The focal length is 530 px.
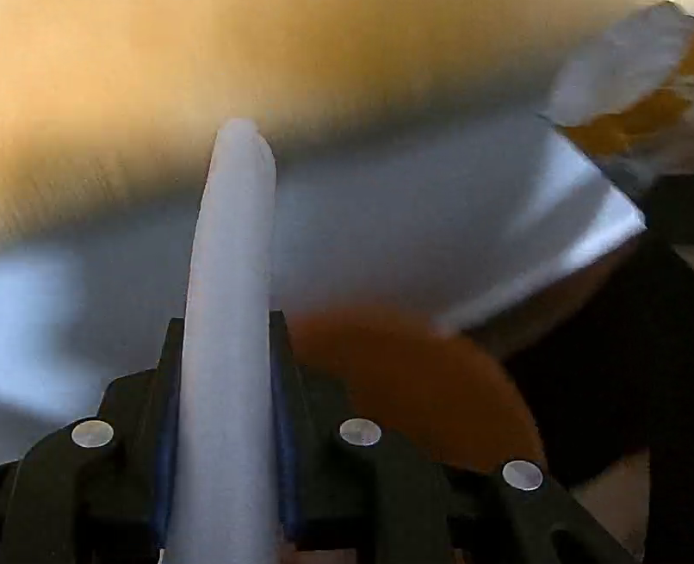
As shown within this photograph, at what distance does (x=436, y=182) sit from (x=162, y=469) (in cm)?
26.6

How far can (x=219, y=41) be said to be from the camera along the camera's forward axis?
14.0cm

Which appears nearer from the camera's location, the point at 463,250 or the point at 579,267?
the point at 463,250

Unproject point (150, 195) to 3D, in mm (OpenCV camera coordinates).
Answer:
(-59, -25, 150)

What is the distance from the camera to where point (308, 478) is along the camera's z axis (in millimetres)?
76

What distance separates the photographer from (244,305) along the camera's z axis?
101mm

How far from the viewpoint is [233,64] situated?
0.468ft

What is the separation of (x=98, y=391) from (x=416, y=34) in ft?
0.982

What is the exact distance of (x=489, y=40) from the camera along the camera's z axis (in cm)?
18.1

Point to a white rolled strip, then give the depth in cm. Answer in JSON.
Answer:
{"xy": [230, 381], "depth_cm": 8.8}

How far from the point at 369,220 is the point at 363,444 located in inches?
9.33

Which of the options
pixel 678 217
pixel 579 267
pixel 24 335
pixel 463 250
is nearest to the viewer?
pixel 678 217

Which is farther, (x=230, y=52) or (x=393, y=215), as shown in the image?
(x=393, y=215)

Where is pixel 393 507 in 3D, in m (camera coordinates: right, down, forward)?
(0.008, 0.031, 0.069)

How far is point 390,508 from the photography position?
0.069 metres

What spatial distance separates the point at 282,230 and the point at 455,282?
0.240m

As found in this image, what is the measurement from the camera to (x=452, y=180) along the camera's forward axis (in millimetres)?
321

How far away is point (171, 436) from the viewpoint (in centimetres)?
8.2
